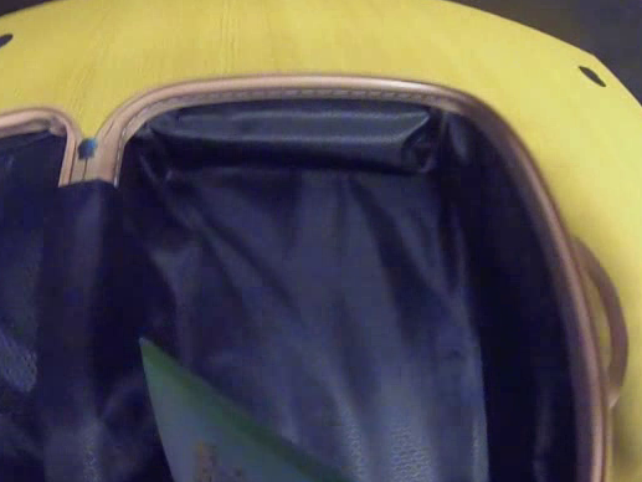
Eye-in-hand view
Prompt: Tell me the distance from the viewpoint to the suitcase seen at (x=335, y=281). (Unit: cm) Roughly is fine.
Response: 24 centimetres

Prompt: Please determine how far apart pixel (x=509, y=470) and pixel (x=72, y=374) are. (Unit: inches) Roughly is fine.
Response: 10 inches

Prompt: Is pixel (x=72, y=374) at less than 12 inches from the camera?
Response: yes

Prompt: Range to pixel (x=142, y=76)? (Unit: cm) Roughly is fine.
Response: 30 centimetres

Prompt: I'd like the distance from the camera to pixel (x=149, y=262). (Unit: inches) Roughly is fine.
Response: 8 inches

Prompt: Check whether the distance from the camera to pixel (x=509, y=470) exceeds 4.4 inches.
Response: yes

